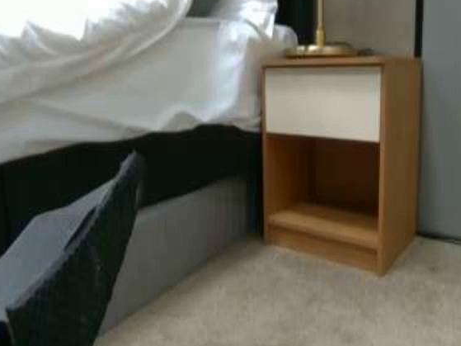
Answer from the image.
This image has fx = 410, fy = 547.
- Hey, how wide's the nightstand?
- ~46 cm.
